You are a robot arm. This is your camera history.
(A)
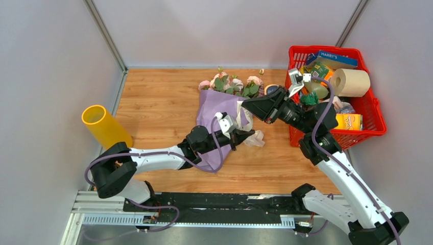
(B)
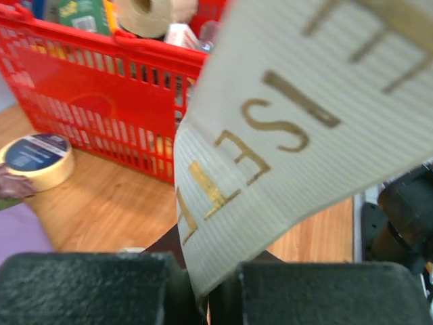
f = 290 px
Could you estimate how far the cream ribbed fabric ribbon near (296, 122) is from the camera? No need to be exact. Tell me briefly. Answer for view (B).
I'd estimate 5 centimetres.
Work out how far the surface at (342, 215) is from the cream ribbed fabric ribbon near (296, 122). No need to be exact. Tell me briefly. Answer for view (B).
Roughly 46 centimetres in a straight line.
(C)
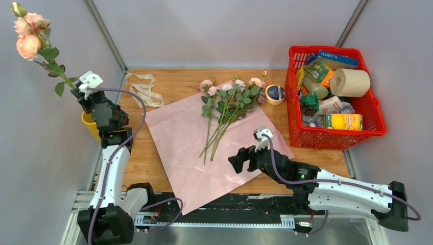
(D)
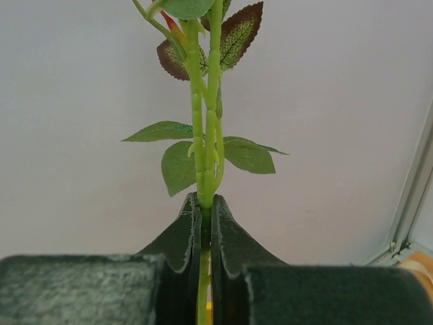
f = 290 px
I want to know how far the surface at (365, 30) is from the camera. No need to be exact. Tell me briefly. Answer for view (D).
I'd estimate 33 centimetres.
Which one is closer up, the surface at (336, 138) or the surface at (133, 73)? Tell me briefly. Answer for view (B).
That would be the surface at (336, 138).
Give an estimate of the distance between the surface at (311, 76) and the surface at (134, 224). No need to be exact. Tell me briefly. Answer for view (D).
Just about 24 centimetres.
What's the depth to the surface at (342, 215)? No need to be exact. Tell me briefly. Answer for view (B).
Maybe 46 centimetres.
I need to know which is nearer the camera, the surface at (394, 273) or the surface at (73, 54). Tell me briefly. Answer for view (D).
The surface at (394, 273) is closer.
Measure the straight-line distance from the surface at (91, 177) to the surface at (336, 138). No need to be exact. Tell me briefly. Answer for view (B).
That's roughly 49 centimetres.
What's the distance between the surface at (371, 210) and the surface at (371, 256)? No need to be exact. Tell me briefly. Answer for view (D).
Estimated: 15 centimetres.
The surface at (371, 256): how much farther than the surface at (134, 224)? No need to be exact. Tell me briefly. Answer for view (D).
About 33 centimetres further away.
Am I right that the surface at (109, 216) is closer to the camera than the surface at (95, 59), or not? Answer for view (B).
No
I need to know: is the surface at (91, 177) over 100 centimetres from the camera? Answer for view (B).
No
